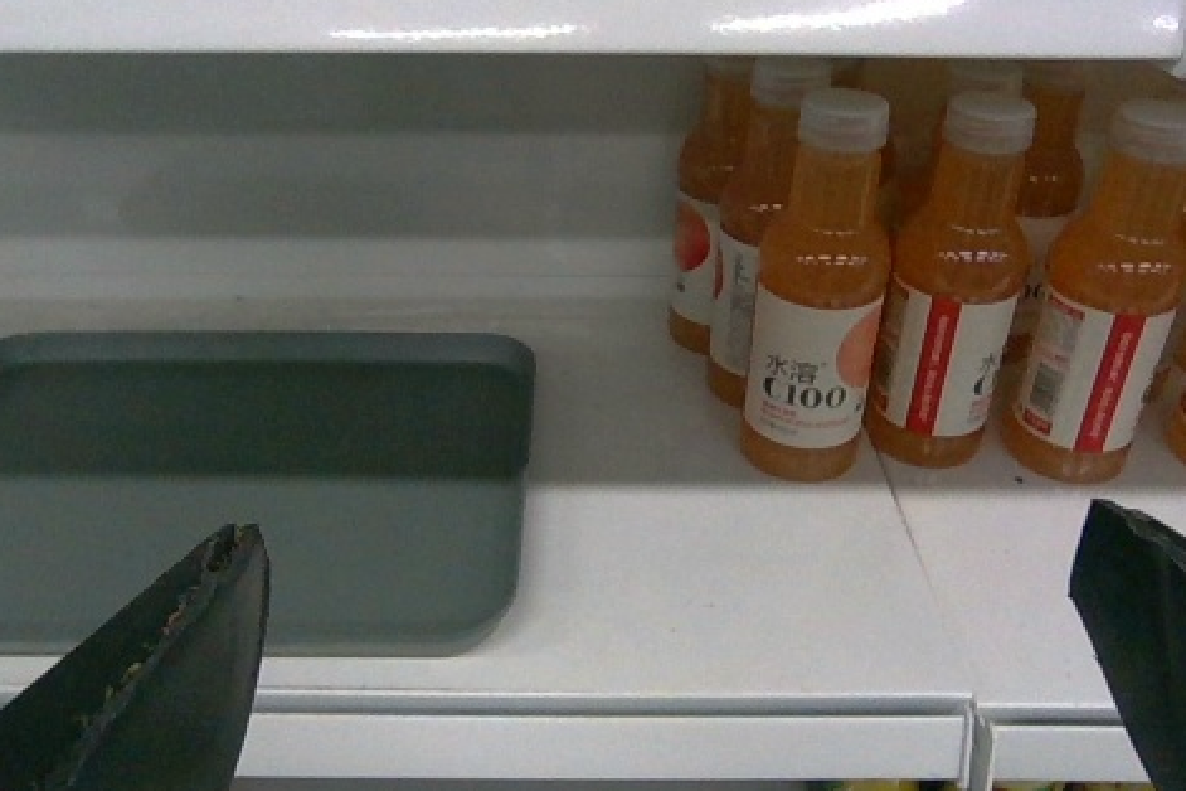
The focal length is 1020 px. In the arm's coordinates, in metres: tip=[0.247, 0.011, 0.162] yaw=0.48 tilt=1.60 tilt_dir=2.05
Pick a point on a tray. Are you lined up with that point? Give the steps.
Tray: at (416, 550)
Spot straight below the gripper: below the image
Gap right in the image ≈ -0.089 m
Gap up in the image ≈ 0.285 m
Image right, in the arm's axes = (cos(yaw), sin(yaw)) = (cos(0.48), sin(0.48)) = (0.887, 0.462)
Image up, in the arm's axes = (-sin(yaw), cos(yaw)) = (-0.462, 0.887)
Move = gap right × image right + gap up × image up = -0.089 × (0.887, 0.462) + 0.285 × (-0.462, 0.887) = (-0.211, 0.212) m
Goal = tip + move = (0.247, 0.011) + (-0.211, 0.212) = (0.036, 0.223) m
Distance to move = √((-0.211)² + 0.212²) = 0.299 m
Lined up (within 0.02 m)? 0.299 ≥ 0.02, so no
